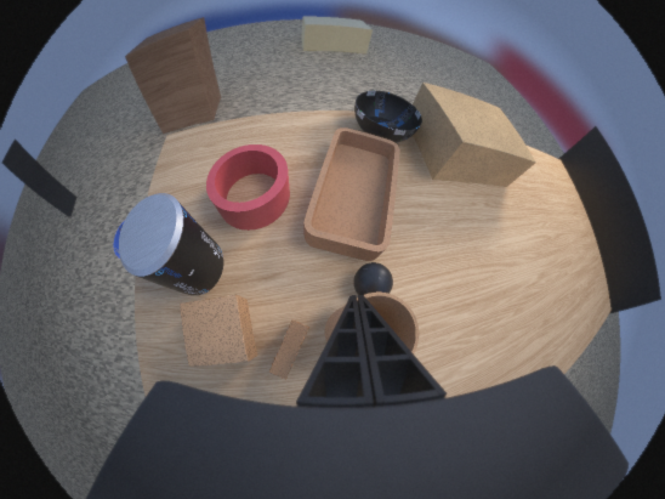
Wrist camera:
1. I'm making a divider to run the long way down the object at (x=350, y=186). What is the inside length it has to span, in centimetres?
16 cm.
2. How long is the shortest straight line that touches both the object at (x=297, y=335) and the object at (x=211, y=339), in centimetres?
2 cm.
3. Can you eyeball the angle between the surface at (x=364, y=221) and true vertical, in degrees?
90 deg.
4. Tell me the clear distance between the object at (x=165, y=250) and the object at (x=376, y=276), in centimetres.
15 cm.
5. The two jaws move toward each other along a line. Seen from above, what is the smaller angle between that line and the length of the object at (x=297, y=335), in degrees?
68 deg.
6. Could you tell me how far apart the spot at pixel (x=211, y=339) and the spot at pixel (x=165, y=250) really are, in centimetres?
9 cm.
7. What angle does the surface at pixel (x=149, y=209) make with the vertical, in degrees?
90 deg.
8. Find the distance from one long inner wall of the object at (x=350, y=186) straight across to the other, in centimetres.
8 cm.
